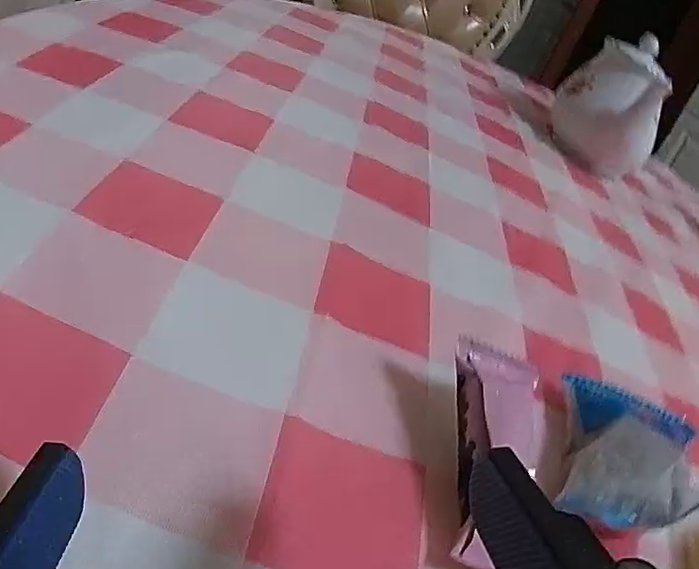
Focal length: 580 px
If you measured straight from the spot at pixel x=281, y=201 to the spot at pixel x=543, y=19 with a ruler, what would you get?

1626 mm.

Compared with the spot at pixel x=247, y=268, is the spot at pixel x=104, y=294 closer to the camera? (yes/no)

Yes.

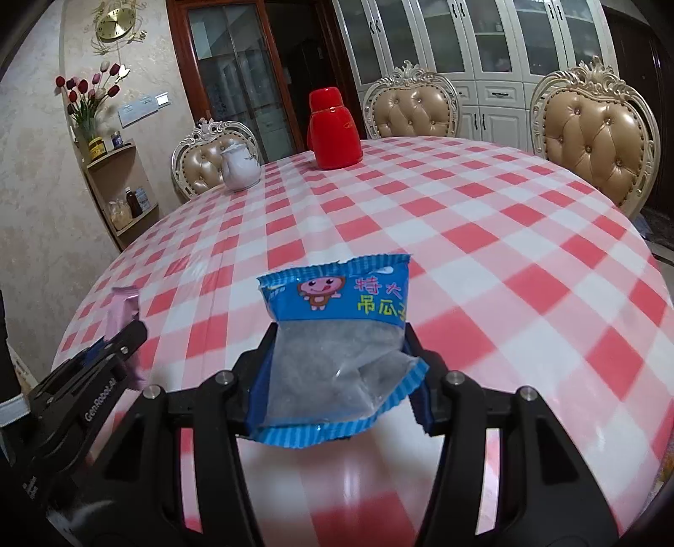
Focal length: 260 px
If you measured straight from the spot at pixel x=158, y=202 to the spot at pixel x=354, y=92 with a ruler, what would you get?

1779 mm.

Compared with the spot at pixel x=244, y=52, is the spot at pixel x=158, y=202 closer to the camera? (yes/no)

Yes.

